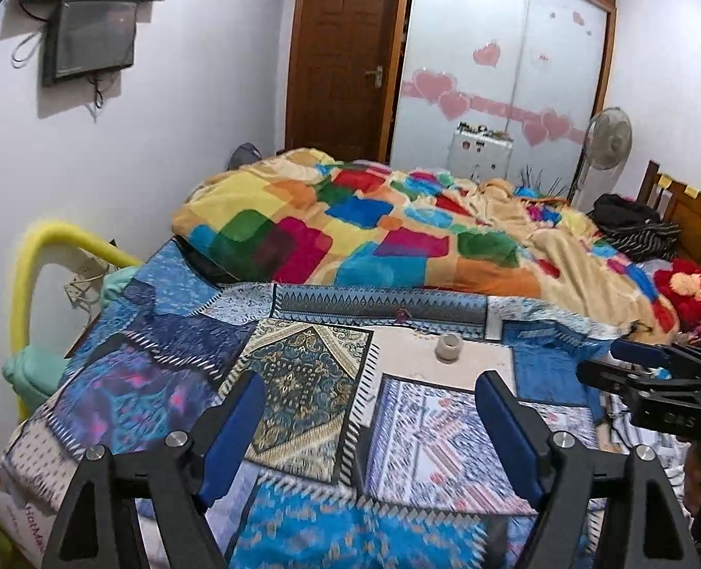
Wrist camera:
Q: If I'm looking through this camera, how far away is the surface at <364, 322>?
A: about 55.5 cm
Q: At what distance from the camera does the surface at <257, 322> appear?
A: about 47.4 cm
Q: Does the surface at <587, 440> lie beyond 50 cm of the camera? Yes or no?
A: no
Q: Between the surface at <563, 201> and the surface at <404, 161>, which is further from where the shot was taken?
A: the surface at <404, 161>
Q: Checking: how far is the surface at <138, 355> from my camera right now?
A: about 36.3 cm
